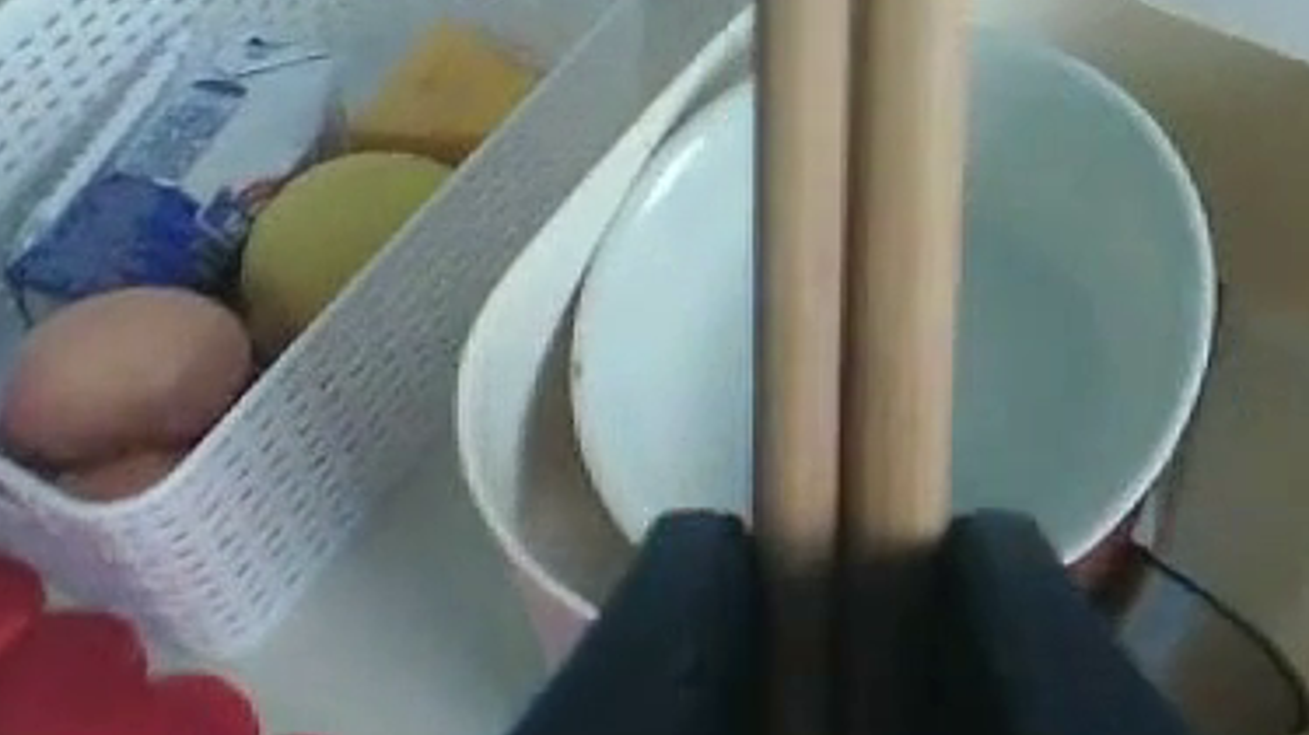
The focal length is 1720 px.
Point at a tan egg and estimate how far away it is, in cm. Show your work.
Location: (127, 369)
Opposite edges: (105, 296), (132, 451)
Apparent size = √((132 - 105)² + (451 - 296)²) = 157 px
Real size ≈ 4.0 cm
Distance from the camera = focal length · real size / apparent size = 1720 · 4.0 / 157 = 43.8 cm
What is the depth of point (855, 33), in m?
0.096
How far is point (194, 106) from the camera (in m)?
0.501
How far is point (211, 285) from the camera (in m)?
0.470
